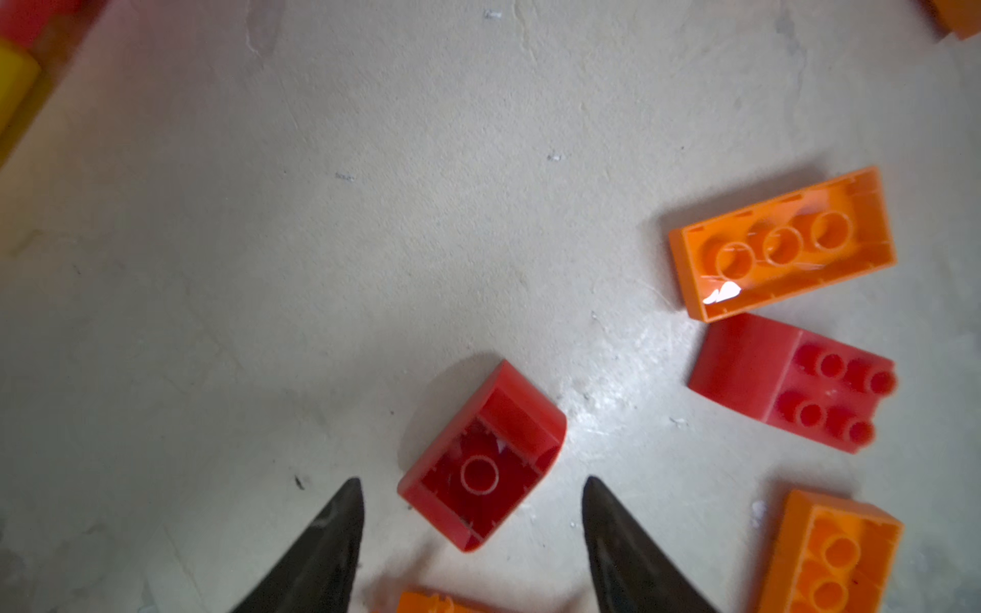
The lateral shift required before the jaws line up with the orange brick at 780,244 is 11 cm right.
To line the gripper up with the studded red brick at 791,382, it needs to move 11 cm right.
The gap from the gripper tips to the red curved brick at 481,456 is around 2 cm.
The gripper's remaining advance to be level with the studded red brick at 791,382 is 3 cm.
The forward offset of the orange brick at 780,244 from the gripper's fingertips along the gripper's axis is 5 cm.
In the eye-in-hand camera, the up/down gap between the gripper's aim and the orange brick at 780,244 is 5 cm up.
